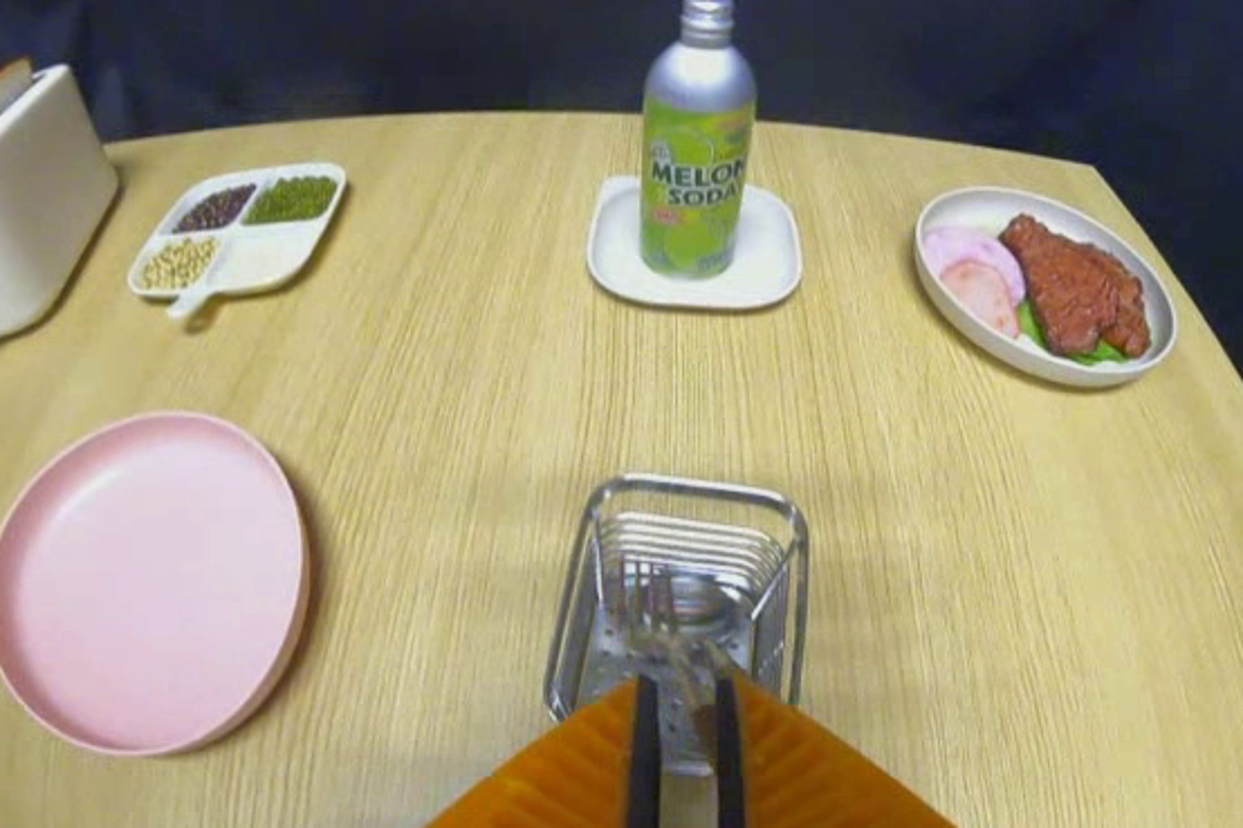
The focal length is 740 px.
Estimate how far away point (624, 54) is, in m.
0.630
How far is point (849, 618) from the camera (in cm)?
30.5
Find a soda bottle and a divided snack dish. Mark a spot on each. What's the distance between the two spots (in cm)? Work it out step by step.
Soda bottle: at (698, 135), depth ≈ 35.5 cm
Divided snack dish: at (241, 227), depth ≈ 45.5 cm
Difference across the image ≈ 33.5 cm
Depth difference = 45.5 - 35.5 = 10.0 cm
Straight-line distance = sqrt(difference across the image^2 + depth difference^2) = sqrt(33.5^2 + 10.0^2) = 35.0 cm
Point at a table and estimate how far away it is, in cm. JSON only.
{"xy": [1033, 611], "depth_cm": 30.7}
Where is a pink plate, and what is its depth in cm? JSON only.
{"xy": [149, 584], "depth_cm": 27.7}
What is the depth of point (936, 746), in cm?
26.1
